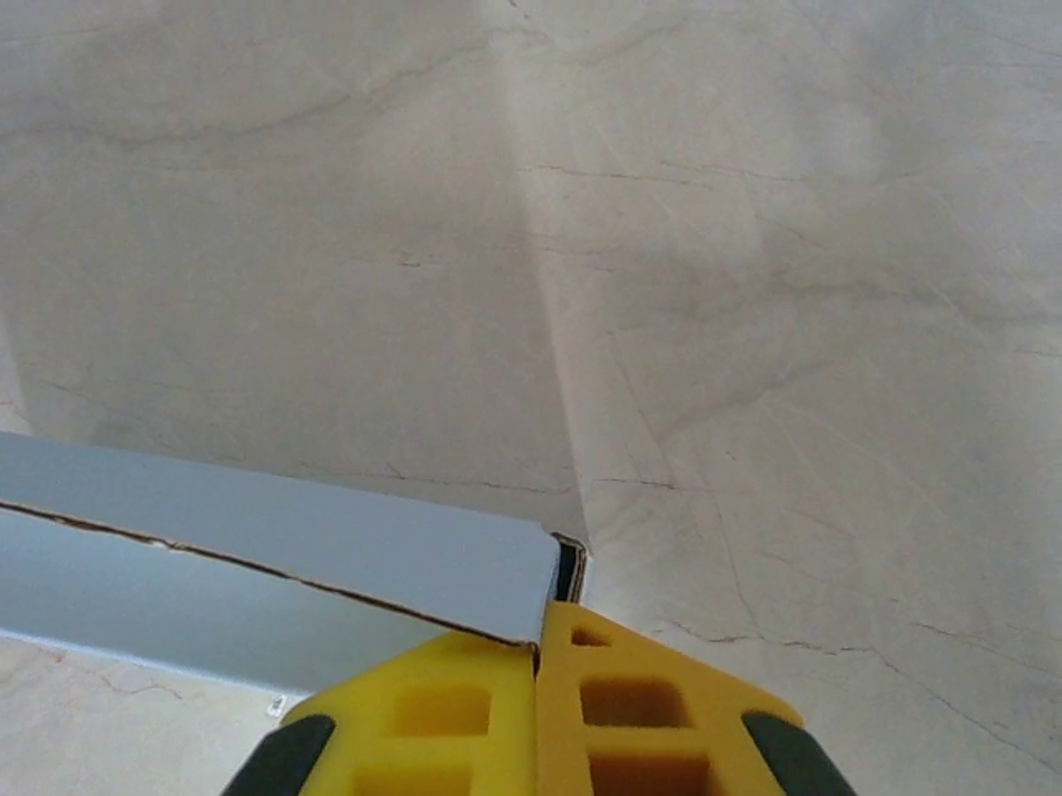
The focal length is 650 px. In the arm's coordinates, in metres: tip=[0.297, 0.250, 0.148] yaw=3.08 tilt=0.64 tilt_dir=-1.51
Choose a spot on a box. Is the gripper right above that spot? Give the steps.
Box: at (286, 584)
Where the gripper would land: (566, 570)
Offset right in the picture ≈ -0.031 m
Offset up in the picture ≈ 0.009 m, after correcting for the viewing angle (in raw pixels, the point is below the landing spot)
Picture right, in the arm's axes = (cos(yaw), sin(yaw)) = (cos(3.08), sin(3.08)) = (-0.998, 0.062)
Picture up, in the arm's axes = (-sin(yaw), cos(yaw)) = (-0.062, -0.998)
Move = offset right × picture right + offset up × picture up = -0.031 × (-0.998, 0.062) + 0.009 × (-0.062, -0.998) = (0.030, -0.011) m
Target = tip + move = (0.297, 0.250) + (0.030, -0.011) = (0.327, 0.239) m
Length of the move = √(0.030² + (-0.011)²) = 0.032 m
Lined up (within 0.02 m)? 0.032 ≥ 0.02, so no
